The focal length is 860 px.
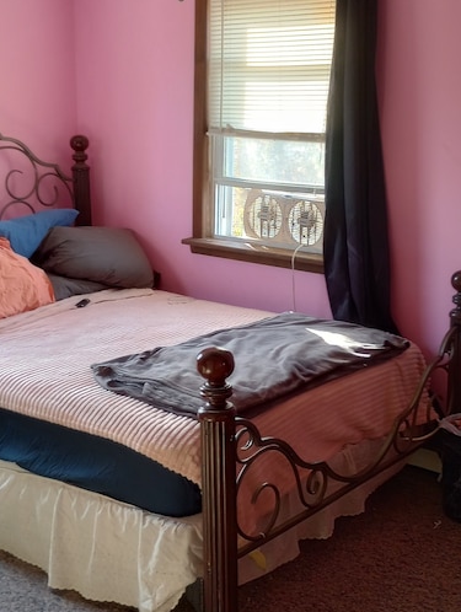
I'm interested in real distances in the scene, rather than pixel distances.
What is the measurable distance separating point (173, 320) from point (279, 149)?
0.94 metres

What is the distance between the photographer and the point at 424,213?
347 cm

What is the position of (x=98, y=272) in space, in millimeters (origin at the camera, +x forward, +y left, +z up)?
(4065, 627, 161)

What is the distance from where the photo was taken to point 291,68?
3755mm

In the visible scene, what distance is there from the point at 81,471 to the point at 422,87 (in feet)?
6.51

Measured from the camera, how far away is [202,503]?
2.32 meters

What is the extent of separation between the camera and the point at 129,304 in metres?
3.93

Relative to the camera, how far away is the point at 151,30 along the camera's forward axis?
4.20 meters

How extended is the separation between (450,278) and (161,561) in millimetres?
1699

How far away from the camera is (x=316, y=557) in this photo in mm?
2929

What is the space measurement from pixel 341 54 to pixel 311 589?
204 cm

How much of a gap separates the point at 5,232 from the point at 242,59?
4.40 ft

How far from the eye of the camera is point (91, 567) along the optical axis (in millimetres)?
2610

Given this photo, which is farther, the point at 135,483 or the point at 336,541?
the point at 336,541

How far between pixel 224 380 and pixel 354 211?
1.44 metres

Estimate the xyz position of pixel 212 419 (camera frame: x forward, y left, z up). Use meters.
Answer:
(2.23, 0.05, -0.30)

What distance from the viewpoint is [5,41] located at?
4.18 meters

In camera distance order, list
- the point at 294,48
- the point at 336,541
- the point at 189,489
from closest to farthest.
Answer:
the point at 189,489 → the point at 336,541 → the point at 294,48

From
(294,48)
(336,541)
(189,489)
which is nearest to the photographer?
(189,489)

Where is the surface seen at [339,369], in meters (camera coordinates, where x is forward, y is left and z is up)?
(2.96, -0.38, -0.22)

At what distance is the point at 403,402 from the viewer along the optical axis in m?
3.24

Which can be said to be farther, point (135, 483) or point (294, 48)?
point (294, 48)

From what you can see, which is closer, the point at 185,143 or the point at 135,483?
the point at 135,483
